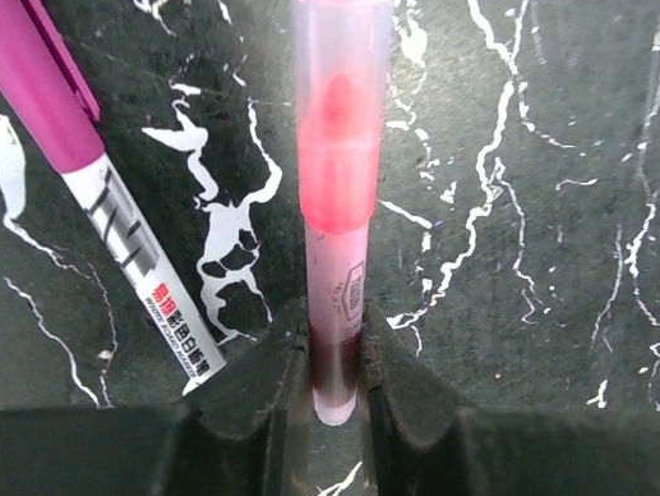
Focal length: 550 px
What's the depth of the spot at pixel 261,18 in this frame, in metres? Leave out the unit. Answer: 0.116
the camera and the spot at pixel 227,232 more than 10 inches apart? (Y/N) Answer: N
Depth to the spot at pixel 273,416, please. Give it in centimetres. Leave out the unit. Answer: 7.4
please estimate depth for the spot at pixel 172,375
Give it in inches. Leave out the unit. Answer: 6.2
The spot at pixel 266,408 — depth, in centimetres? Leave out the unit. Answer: 7.7
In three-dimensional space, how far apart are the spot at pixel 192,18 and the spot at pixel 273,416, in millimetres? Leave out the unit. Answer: 82
